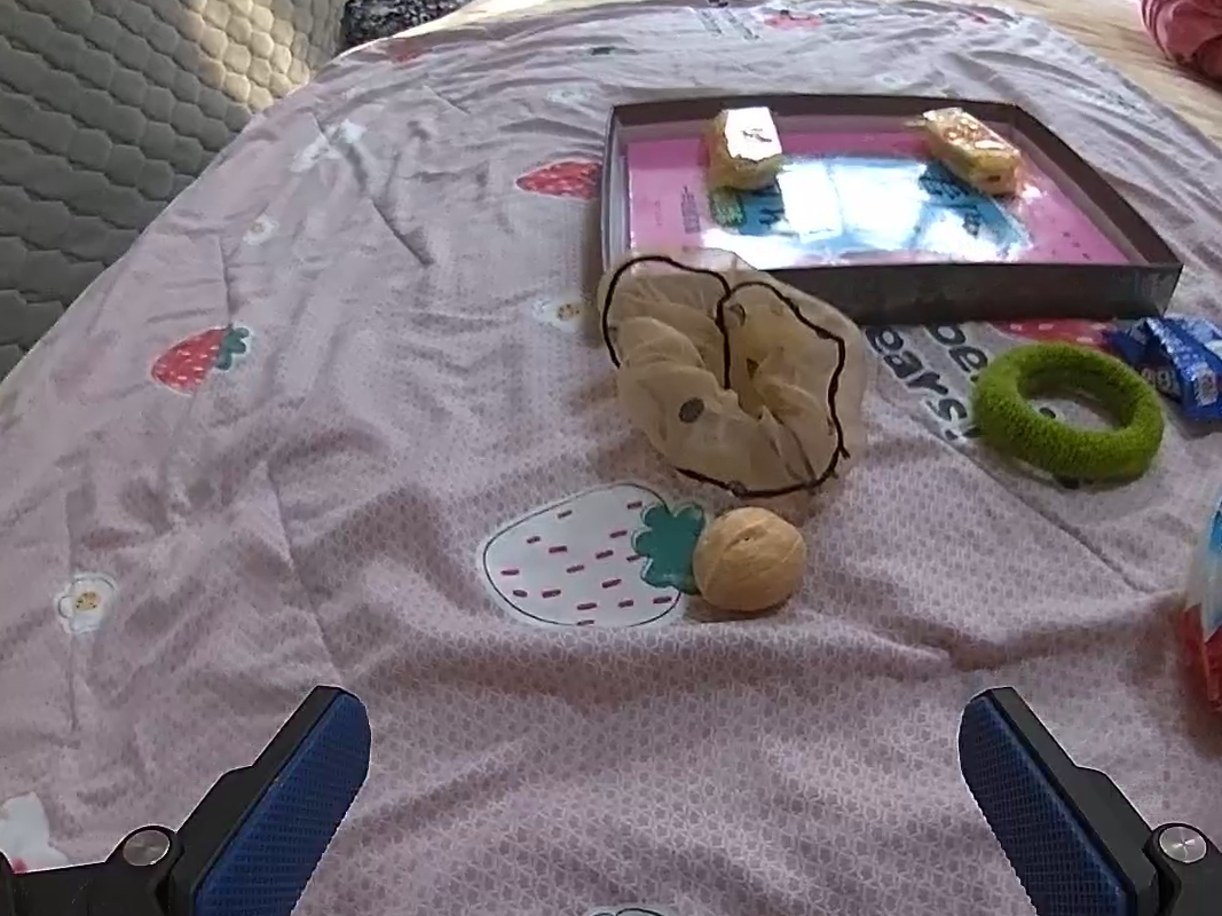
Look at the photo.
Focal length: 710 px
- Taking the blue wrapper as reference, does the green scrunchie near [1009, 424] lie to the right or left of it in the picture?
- left
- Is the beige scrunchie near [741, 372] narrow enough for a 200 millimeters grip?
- yes
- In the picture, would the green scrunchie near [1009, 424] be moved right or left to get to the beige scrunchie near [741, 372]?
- left
